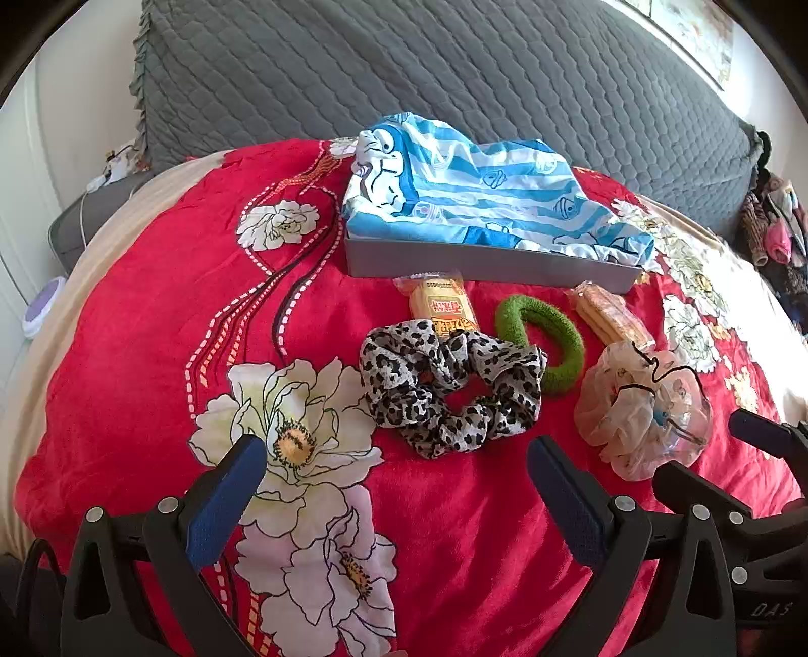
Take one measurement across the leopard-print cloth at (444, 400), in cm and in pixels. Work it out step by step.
Actual span ~ 7.3 cm
Edges: (431, 458), (461, 330)
Span in pixels = sqrt((461 - 431)**2 + (458 - 330)**2) = 131 px
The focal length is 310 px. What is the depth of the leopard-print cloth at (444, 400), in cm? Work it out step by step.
Distance = focal length * actual span / span in pixels = 310 * 7.3 / 131 = 17.3 cm
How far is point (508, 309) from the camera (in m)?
0.22
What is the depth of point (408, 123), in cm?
31.8
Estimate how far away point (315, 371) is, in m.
0.20
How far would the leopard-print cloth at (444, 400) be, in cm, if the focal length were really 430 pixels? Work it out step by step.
Distance = focal length * actual span / span in pixels = 430 * 7.3 / 131 = 24.0 cm
